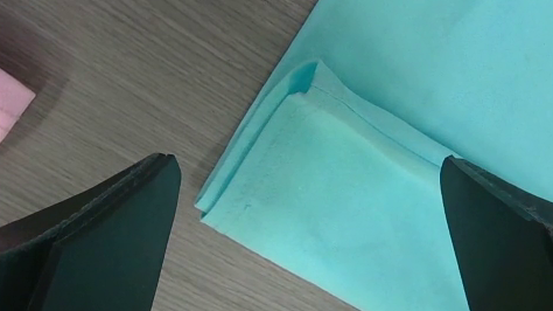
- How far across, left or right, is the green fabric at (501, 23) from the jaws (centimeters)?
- right by 10.0 centimeters
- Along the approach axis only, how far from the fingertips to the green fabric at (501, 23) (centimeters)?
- 10.8 centimeters
